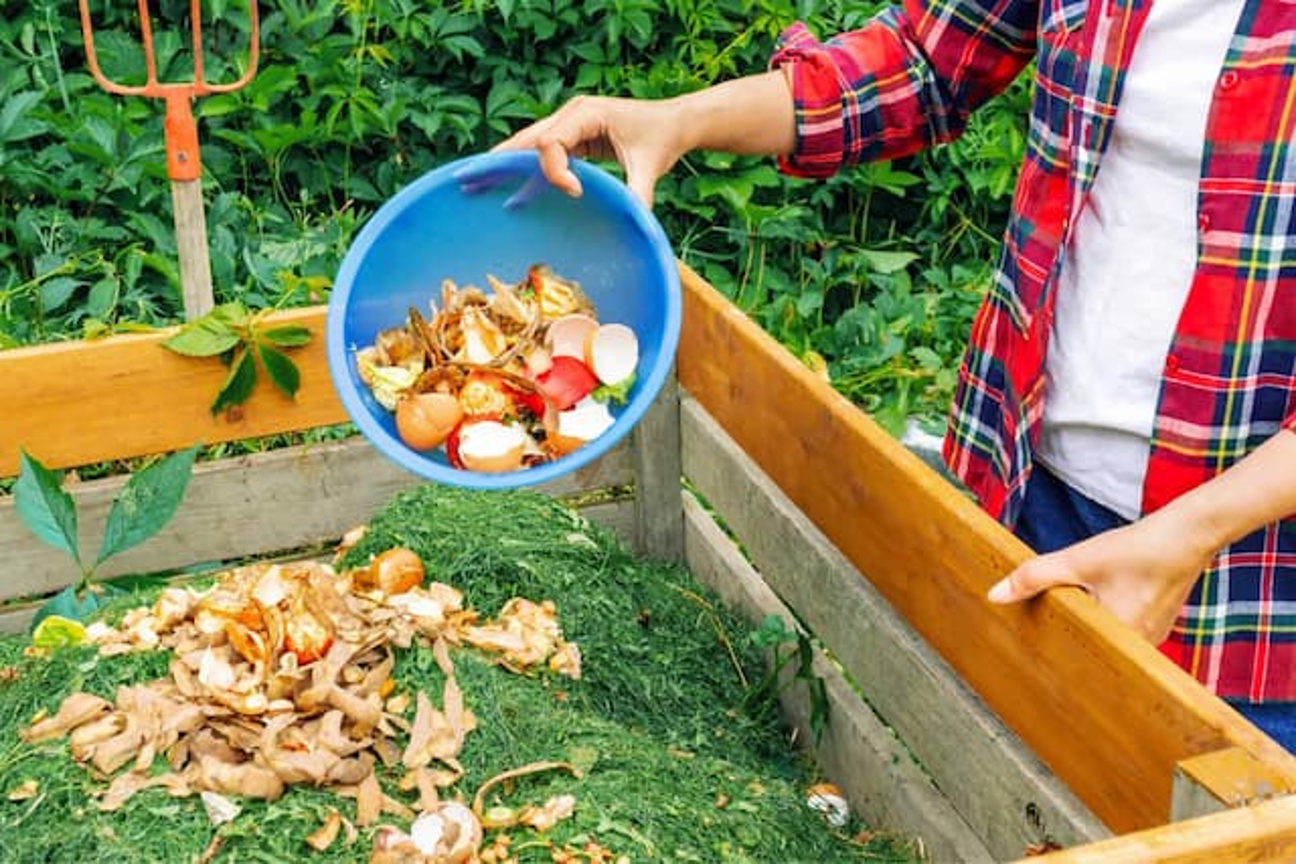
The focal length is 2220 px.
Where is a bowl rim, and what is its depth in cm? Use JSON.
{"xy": [521, 170], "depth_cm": 164.5}
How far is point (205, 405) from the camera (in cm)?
186.4
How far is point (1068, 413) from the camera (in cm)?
150.9
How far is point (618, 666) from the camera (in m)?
1.792
